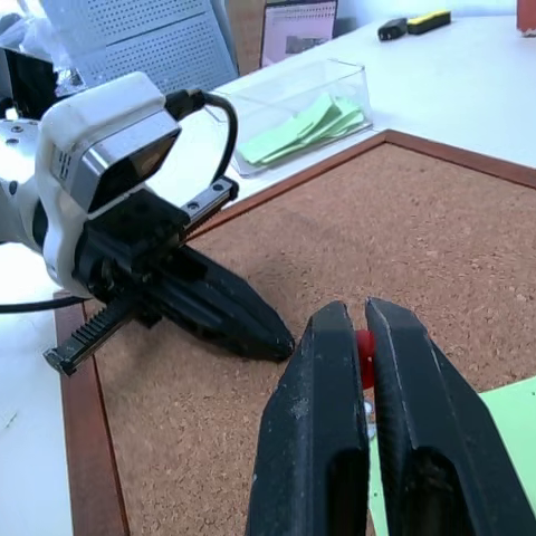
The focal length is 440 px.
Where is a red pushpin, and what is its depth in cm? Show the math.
Location: (366, 345)
Endpoints: (364, 330), (370, 387)
Span in pixels = sqrt((370 - 364)^2 + (387 - 330)^2) = 57 px
Real span ≈ 1.1 cm
Distance = focal length * real span / span in pixels = 440 * 1.1 / 57 = 8.5 cm
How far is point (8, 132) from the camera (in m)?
0.238
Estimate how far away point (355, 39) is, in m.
0.813
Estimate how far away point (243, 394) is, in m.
0.189
